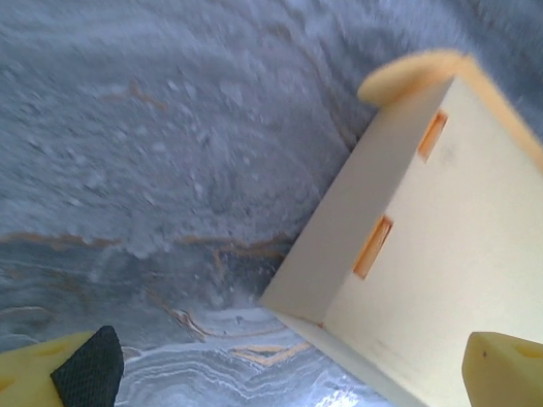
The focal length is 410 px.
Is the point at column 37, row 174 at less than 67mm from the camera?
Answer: No.
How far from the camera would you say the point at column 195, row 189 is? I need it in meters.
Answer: 0.143m, roughly.
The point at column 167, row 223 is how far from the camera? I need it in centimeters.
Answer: It's 13.8cm away.
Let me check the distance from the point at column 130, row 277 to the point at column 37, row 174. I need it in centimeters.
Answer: Straight line: 4.2cm.
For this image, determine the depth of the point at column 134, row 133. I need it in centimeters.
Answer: It's roughly 13.6cm from the lens.
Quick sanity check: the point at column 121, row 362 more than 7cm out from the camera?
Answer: Yes.
